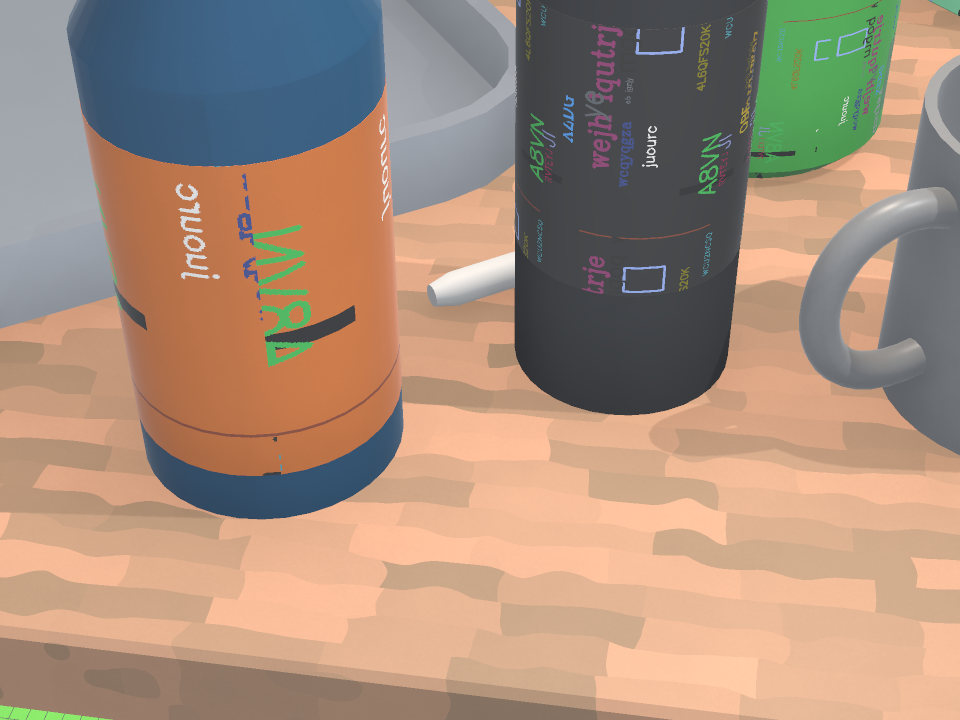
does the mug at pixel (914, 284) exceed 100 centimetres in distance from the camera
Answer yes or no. No.
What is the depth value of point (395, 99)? 56.2 centimetres.
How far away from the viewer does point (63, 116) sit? 55.5 centimetres.
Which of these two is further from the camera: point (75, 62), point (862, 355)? Point (862, 355).
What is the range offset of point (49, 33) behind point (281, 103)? 26.2 centimetres.
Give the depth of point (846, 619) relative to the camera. 38.3 centimetres.
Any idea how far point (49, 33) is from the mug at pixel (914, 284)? 34.0 centimetres.
